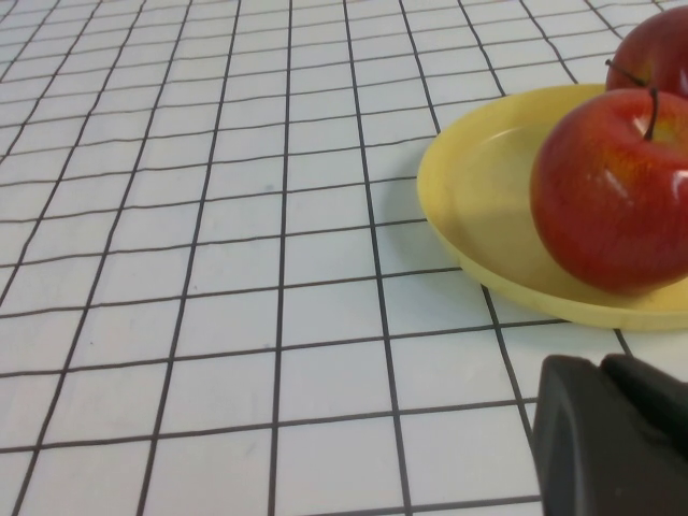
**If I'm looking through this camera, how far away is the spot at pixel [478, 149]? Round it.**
about 15 in

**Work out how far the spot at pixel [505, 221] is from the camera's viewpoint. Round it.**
about 13 in

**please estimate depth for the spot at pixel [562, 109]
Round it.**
about 15 in

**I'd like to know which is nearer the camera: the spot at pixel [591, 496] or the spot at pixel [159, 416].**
the spot at pixel [591, 496]

